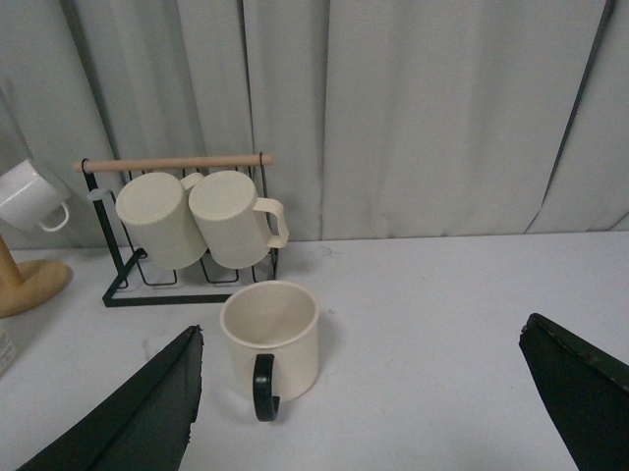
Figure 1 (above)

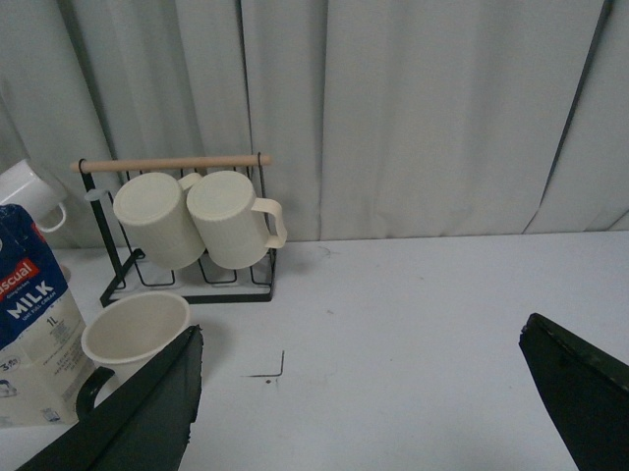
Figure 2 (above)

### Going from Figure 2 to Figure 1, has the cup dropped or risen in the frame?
dropped

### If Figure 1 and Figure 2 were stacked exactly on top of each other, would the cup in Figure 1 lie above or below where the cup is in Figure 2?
below

